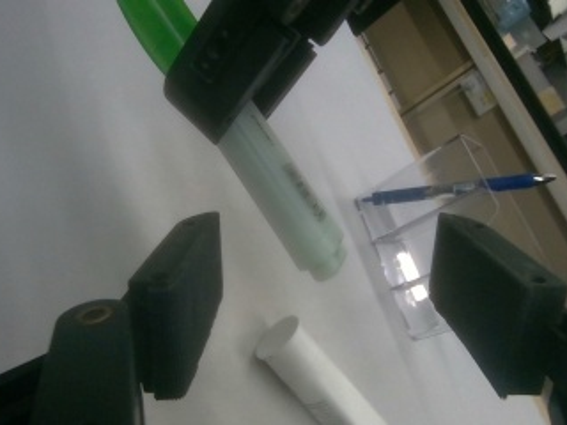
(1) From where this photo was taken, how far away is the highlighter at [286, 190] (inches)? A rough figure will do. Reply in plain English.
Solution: The z-distance from the camera to the highlighter at [286, 190] is 5 inches.
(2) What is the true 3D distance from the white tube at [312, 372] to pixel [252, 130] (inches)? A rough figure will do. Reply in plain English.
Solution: As the crow flies, the white tube at [312, 372] to pixel [252, 130] is 5 inches.
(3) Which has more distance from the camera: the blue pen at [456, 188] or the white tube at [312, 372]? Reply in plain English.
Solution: Between the blue pen at [456, 188] and the white tube at [312, 372], the one that lies farther from the camera is the blue pen.
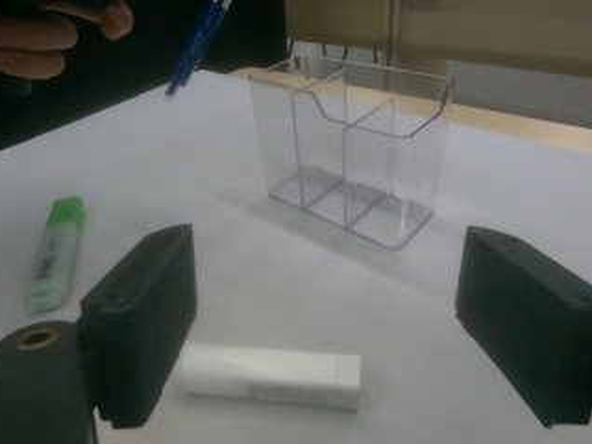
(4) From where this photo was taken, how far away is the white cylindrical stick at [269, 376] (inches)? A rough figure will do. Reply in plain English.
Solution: The z-distance from the camera to the white cylindrical stick at [269, 376] is 7 inches.
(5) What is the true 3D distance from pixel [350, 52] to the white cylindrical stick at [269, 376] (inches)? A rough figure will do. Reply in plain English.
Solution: As the crow flies, pixel [350, 52] to the white cylindrical stick at [269, 376] is 103 inches.
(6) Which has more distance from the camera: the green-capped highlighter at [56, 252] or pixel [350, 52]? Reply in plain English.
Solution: Between the green-capped highlighter at [56, 252] and pixel [350, 52], the one that lies farther from the camera is pixel [350, 52].
